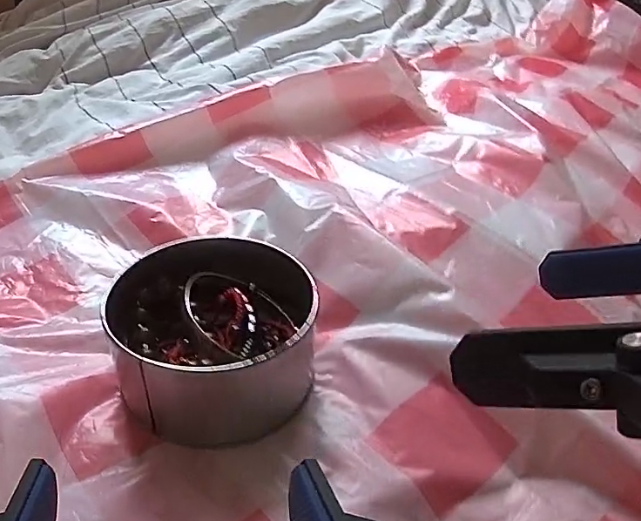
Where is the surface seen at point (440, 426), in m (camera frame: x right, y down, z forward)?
(0.058, 0.073, 0.236)

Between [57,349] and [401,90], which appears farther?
[401,90]

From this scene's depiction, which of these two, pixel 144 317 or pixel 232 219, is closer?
pixel 144 317

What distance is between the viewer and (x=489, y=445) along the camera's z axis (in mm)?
229

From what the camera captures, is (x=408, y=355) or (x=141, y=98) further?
(x=141, y=98)

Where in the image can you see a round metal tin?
(212, 354)

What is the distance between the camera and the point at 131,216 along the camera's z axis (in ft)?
1.144

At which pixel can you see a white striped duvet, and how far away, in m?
(16, 57), 0.606 m

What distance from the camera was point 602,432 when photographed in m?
0.220

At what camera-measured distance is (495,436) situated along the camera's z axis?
23.3cm

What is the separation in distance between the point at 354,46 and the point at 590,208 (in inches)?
15.07

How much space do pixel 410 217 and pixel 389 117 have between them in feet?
0.524

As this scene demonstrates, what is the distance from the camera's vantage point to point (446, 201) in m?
0.362

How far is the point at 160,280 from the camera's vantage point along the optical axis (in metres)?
0.265

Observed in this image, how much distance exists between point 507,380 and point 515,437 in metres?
0.128

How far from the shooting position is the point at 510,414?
0.776 feet

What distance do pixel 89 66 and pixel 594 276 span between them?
2.031ft

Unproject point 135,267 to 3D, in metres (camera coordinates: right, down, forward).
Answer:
(-0.091, 0.003, 0.254)

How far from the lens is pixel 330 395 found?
25.4cm
